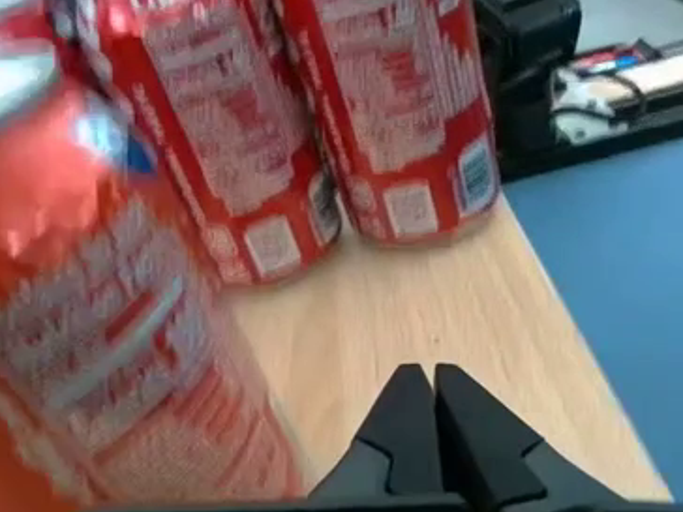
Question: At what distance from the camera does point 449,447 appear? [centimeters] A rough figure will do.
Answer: Seen from the camera, point 449,447 lies at a depth of 8cm.

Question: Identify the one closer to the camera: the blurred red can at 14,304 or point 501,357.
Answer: Between the blurred red can at 14,304 and point 501,357, the one more in the foreground is the blurred red can at 14,304.

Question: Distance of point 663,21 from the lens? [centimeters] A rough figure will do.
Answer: From the viewpoint of this photo, point 663,21 is 307cm away.

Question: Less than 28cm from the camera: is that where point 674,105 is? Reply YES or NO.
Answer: NO.

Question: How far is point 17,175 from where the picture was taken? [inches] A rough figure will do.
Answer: Measured from the camera, point 17,175 is 3in away.

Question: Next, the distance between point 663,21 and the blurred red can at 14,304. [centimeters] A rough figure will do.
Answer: The distance from point 663,21 to the blurred red can at 14,304 is 364cm.

